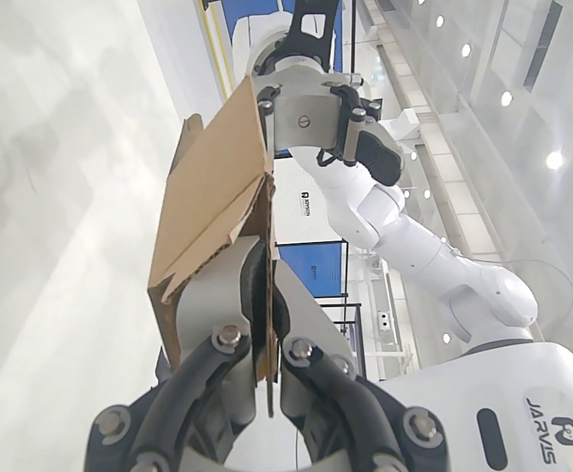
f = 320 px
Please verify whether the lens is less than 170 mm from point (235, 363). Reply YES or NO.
YES.
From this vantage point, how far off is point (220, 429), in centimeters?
8.1 cm.
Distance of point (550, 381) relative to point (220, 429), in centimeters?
47.9 cm.
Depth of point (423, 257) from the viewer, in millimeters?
560 mm.
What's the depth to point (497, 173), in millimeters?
4994 mm.
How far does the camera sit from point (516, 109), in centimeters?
465.1 cm.
